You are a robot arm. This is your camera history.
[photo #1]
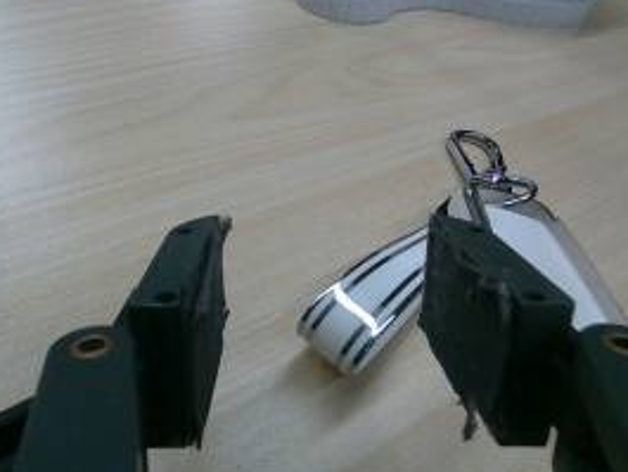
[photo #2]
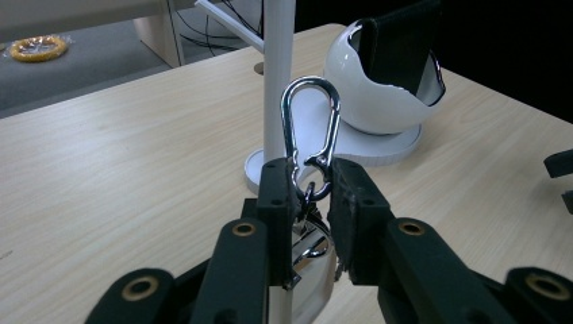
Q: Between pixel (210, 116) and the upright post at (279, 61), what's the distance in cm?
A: The upright post at (279, 61) lies at a distance from pixel (210, 116) of about 18.6 centimetres.
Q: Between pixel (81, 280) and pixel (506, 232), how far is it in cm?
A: Measured in 3D, the distance from pixel (506, 232) to pixel (81, 280) is 36.6 centimetres.
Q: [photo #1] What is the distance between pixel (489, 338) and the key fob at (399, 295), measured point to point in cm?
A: Measured point to point, pixel (489, 338) and the key fob at (399, 295) are 5.8 centimetres apart.
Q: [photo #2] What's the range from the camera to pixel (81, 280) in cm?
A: The z-distance from the camera to pixel (81, 280) is 22.0 centimetres.
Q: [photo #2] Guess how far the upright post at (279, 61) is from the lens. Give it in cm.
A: As far as I can tell, the upright post at (279, 61) is 21.1 centimetres from the camera.
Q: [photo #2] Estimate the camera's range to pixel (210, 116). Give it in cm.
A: From the lens, pixel (210, 116) is about 37.2 centimetres away.
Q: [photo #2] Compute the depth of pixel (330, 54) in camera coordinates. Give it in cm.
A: The distance between the lens and pixel (330, 54) is 31.4 centimetres.
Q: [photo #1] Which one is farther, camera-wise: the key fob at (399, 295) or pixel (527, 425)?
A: Between pixel (527, 425) and the key fob at (399, 295), the one that lies farther from the camera is the key fob at (399, 295).
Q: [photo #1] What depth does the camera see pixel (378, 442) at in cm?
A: The depth of pixel (378, 442) is 12.7 centimetres.
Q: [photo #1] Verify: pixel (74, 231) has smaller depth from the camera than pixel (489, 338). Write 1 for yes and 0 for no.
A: 0
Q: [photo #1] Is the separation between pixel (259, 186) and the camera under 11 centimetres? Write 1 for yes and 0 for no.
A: 0
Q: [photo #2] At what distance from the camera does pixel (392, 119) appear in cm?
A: Pixel (392, 119) has a depth from the camera of 29.4 centimetres.
